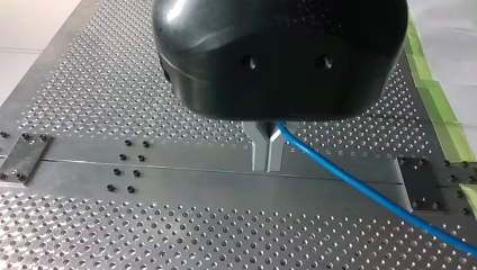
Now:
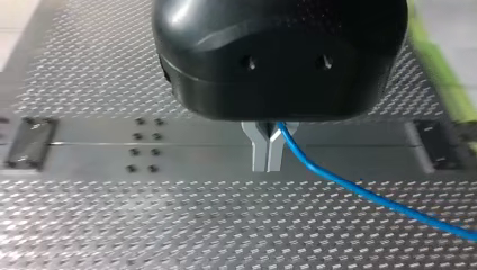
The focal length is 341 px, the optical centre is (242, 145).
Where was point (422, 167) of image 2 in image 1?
[405, 205]
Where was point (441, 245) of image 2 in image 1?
out of view
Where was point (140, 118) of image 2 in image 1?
[128, 140]
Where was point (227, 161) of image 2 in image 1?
[206, 186]
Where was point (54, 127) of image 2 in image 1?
[49, 144]
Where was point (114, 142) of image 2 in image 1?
[101, 161]
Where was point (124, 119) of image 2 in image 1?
[114, 140]
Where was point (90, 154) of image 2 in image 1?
[77, 171]
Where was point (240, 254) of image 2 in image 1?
out of view
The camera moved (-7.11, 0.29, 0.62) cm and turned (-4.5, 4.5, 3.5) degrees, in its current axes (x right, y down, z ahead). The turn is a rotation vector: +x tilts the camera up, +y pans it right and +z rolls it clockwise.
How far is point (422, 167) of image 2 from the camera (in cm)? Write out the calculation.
Match in image 1: (405, 205)
Lens distortion: small
With the camera's turn undone = (405, 205) rotated by (4.5, -4.5, -3.5) degrees = (374, 167)
Disparity in x = 374 - 422 = -48 px
Pixels from centre = 374 - 242 = 132 px
Depth = (focal length * move right - pixels from centre * move ahead) / disparity = (341 * (-7.11) - 132 * 0.62) / (-48) = (-2424.51 - 81.84) / (-48) = -2506.35 / (-48) = 52.2 cm
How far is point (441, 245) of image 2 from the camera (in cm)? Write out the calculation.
Match in image 1: out of view, so can't triangulate
Depth by eye: about 45.2 cm
